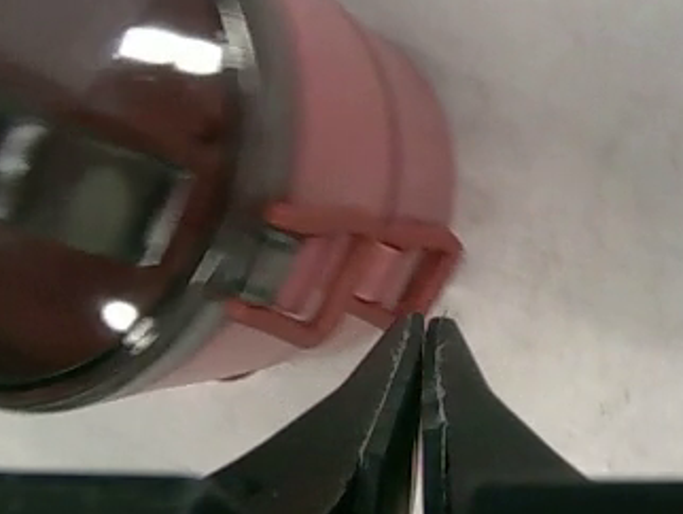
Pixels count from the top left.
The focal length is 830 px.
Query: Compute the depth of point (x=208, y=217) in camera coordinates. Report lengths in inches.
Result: The estimated depth of point (x=208, y=217) from the camera is 7.5 inches.
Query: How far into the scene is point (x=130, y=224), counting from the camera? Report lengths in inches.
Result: The depth of point (x=130, y=224) is 7.4 inches.
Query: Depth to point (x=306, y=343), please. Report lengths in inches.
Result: The distance between the lens and point (x=306, y=343) is 8.3 inches.
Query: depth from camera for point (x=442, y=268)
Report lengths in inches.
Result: Point (x=442, y=268) lies at roughly 11.8 inches from the camera.
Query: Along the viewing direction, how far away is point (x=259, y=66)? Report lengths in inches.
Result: The camera sees point (x=259, y=66) at a depth of 7.6 inches.
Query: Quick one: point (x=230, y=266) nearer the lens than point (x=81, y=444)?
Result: yes
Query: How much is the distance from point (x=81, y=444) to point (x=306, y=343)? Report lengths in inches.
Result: Point (x=81, y=444) and point (x=306, y=343) sit about 8.7 inches from each other.
